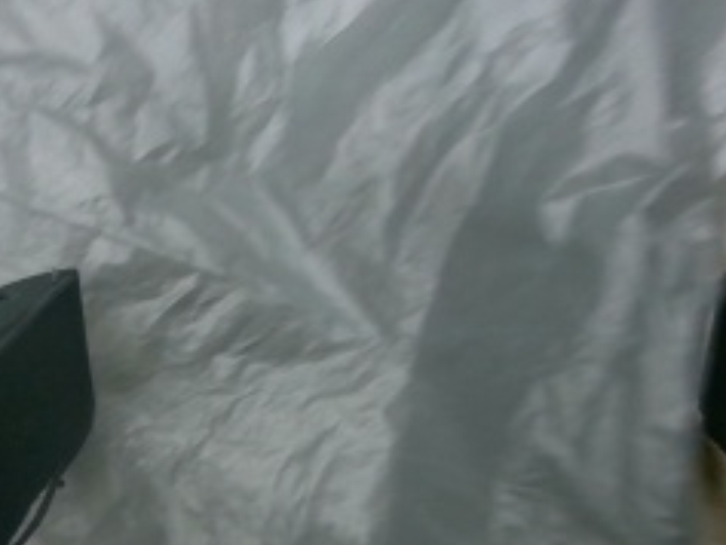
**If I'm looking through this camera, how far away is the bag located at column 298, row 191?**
11.8 centimetres

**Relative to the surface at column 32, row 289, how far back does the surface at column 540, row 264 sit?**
2.2 centimetres

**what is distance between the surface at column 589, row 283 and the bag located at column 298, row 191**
5.1 centimetres

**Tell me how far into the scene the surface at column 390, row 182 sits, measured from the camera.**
11.6 centimetres

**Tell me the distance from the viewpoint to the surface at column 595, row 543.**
9.4 centimetres

